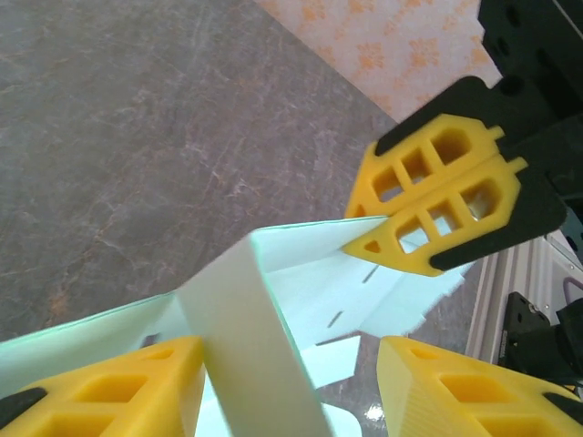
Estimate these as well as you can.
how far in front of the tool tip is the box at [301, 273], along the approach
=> approx. 5.3 centimeters
